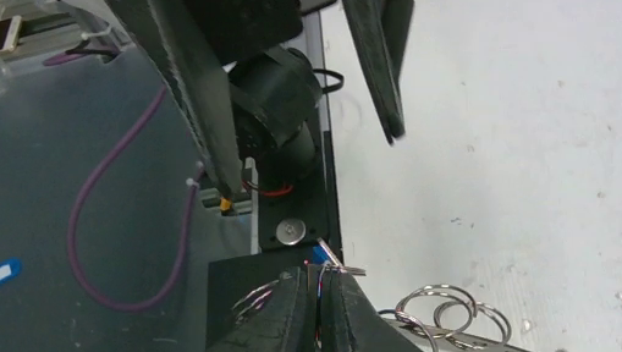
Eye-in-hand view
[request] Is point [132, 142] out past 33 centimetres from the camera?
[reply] Yes.
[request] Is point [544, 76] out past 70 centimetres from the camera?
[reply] No.
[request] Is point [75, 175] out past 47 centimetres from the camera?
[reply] Yes.
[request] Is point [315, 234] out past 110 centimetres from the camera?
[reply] No.
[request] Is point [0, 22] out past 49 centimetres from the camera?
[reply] Yes.
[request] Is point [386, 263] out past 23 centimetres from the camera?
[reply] Yes.
